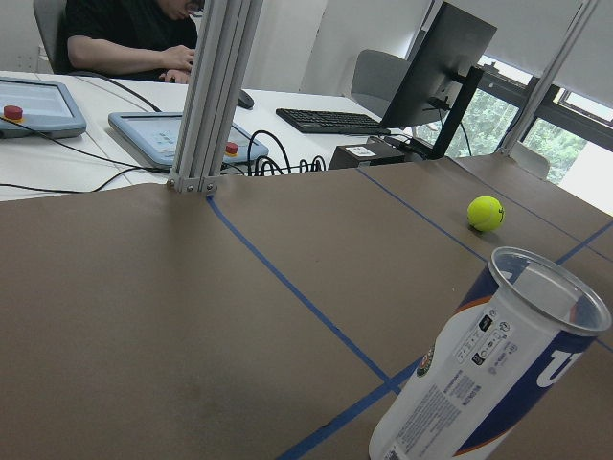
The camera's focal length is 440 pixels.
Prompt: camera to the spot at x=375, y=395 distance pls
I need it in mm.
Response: 438 mm

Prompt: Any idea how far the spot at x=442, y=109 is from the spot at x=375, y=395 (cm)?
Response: 110.6 cm

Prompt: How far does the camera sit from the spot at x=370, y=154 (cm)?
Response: 114.4 cm

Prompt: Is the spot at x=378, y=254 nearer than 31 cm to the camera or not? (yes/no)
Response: no

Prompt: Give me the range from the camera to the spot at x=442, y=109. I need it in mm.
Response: 1346 mm

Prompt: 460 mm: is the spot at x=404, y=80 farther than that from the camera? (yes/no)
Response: yes

